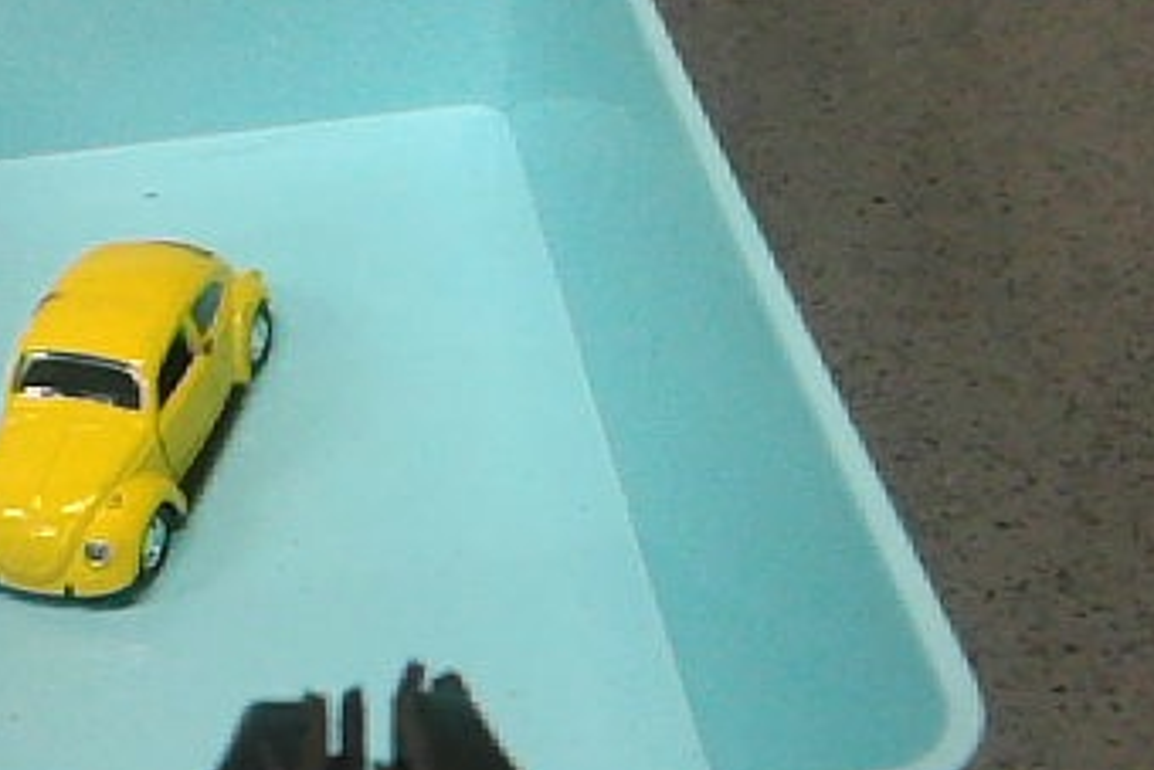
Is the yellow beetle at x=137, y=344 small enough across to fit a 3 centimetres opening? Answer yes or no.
No.
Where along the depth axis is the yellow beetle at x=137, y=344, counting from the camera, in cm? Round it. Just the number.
36
